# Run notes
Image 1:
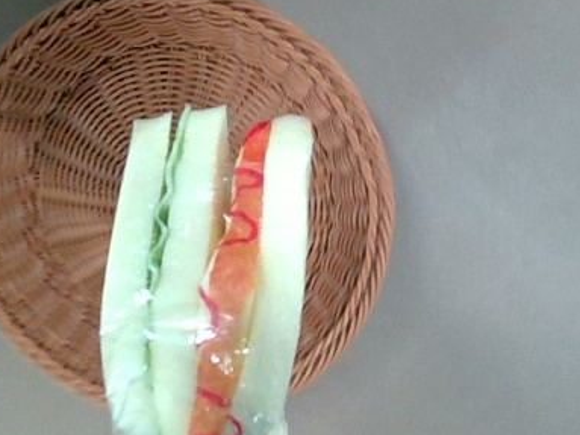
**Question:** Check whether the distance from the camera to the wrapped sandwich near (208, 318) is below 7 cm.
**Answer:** no

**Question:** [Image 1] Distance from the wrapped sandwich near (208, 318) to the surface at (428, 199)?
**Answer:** My estimate is 31.2 cm.

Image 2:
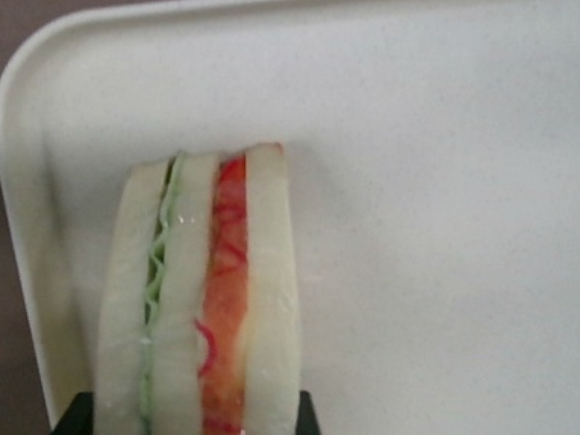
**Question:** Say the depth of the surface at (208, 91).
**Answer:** Somewhere near 17.9 cm.

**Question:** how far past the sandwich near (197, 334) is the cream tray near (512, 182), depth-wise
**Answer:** Roughly 6.6 cm farther from the camera.

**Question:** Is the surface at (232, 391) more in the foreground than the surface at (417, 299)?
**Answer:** yes

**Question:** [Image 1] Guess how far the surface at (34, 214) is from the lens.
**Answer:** 42.3 cm or so.

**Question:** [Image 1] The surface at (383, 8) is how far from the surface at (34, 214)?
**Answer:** Straight line: 28.6 cm.

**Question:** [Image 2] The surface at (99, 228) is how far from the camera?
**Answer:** It's about 18.5 cm away.

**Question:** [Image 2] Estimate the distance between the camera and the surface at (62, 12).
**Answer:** 17.3 cm, roughly.

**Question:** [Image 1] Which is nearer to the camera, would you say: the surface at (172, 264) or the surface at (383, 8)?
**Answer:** The surface at (172, 264), it seems.

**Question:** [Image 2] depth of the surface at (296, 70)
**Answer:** Looks like 18.0 cm.

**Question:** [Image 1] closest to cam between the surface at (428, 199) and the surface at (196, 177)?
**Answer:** That's the surface at (196, 177).

